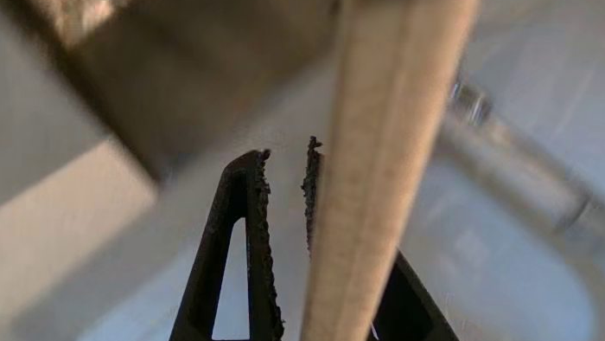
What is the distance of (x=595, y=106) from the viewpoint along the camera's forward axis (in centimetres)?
56.2

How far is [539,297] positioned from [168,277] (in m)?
0.332

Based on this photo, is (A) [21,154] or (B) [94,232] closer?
(A) [21,154]

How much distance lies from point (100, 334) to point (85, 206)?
0.590 feet

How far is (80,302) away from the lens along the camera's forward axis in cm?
46.6

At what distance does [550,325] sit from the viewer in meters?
0.484

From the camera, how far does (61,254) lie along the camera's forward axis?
1.329 ft

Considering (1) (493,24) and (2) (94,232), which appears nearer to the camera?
(2) (94,232)

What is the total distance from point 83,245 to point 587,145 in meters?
0.456

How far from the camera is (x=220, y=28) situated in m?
0.533

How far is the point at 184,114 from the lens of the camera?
0.498m

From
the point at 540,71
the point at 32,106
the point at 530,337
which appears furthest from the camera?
the point at 540,71

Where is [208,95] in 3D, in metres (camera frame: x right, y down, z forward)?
(-0.087, -0.068, 0.504)

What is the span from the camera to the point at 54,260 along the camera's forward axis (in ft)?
1.321

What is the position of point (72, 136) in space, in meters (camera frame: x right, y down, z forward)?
(-0.145, -0.022, 0.336)

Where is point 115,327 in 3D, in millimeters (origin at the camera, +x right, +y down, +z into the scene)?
(-180, 150, 511)

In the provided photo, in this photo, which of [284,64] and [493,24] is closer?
[284,64]

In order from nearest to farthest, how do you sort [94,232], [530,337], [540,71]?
[94,232] → [530,337] → [540,71]

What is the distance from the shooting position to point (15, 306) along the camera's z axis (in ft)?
1.330

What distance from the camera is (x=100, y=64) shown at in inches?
20.65

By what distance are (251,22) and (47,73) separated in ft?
0.882

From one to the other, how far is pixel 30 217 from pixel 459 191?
375 millimetres
